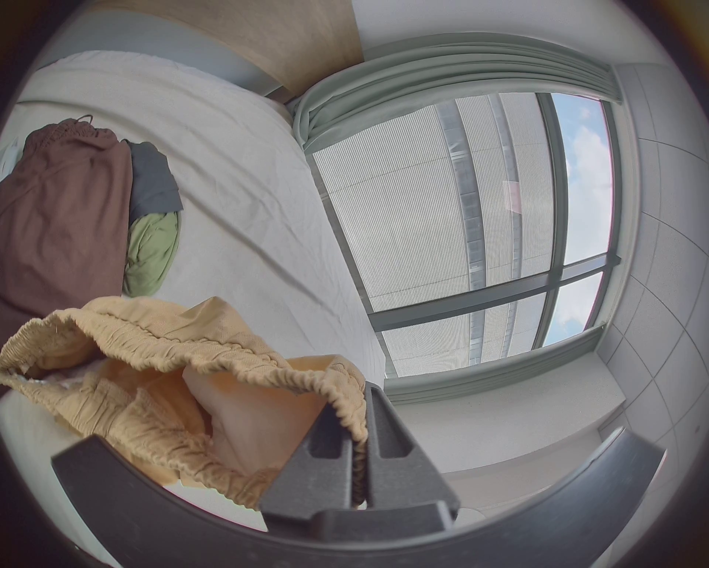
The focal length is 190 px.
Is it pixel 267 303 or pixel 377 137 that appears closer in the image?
pixel 267 303

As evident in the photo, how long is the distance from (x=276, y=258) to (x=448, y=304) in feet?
4.232

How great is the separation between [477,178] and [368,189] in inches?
26.93

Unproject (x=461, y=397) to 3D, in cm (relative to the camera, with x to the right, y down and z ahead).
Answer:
(114.6, 119.9, 168.3)

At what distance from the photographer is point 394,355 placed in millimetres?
1658

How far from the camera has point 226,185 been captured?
387mm

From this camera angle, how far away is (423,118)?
83.6 cm

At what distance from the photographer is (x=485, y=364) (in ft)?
4.989

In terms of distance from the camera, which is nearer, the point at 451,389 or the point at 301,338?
the point at 301,338

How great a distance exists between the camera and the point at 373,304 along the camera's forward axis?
1.505 metres

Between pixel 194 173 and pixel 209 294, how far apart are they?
265 mm

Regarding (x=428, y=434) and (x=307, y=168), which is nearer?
(x=307, y=168)

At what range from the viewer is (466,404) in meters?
1.616

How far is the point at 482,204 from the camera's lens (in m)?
1.019

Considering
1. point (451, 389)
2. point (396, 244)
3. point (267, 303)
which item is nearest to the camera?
point (267, 303)

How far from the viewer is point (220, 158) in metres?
0.370

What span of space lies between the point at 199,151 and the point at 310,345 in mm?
629

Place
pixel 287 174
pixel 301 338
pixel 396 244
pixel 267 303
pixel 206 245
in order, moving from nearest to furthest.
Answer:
1. pixel 206 245
2. pixel 267 303
3. pixel 301 338
4. pixel 287 174
5. pixel 396 244

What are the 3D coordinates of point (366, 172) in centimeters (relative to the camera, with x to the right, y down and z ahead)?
(7.7, -65.3, 102.7)

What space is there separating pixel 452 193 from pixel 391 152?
0.438m

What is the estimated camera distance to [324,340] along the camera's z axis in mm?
702

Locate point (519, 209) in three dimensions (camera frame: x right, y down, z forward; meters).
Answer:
(1.116, -0.505, 0.982)

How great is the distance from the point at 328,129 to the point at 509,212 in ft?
4.011
